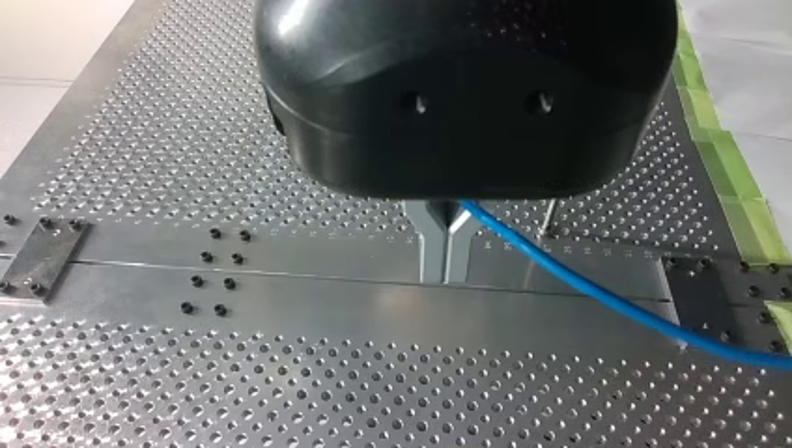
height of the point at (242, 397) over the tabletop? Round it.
Approx. 0 cm
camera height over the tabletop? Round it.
Approx. 44 cm
